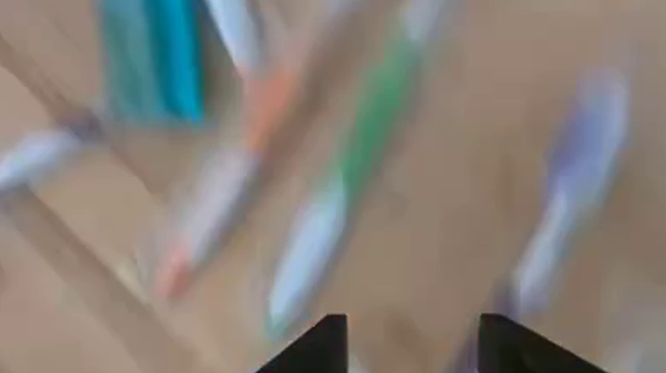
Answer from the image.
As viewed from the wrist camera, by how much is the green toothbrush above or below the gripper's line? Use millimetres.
Target offset 41 mm up.
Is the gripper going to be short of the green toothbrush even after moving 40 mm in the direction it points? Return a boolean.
true
